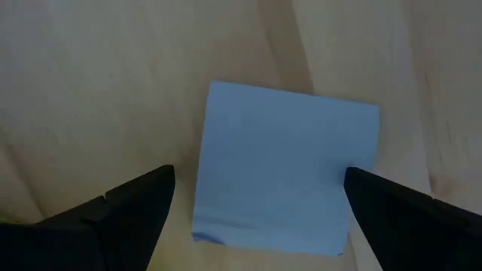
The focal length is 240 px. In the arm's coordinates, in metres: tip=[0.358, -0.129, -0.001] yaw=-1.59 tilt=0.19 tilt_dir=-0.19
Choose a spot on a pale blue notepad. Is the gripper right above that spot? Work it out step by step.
Pale blue notepad: at (282, 169)
Going straight down, the gripper lands at: (264, 178)
Error right in the image ~ 0.008 m
Error up in the image ~ 0.003 m
Image right, in the arm's axes = (cos(yaw), sin(yaw)) = (cos(-1.59), sin(-1.59)) = (-0.019, -1.000)
Image up, in the arm's axes = (-sin(yaw), cos(yaw)) = (1.000, -0.019)
Move = error right * image right + error up * image up = 0.008 * (-0.019, -1.000) + 0.003 * (1.000, -0.019) = (0.003, -0.008) m
New position = tip + move = (0.358, -0.129) + (0.003, -0.008) = (0.361, -0.137) m
Distance to move = sqrt(0.003**2 + (-0.008)**2) = 0.009 m
Lined up (within 0.02 m)? 0.009 < 0.02, so yes
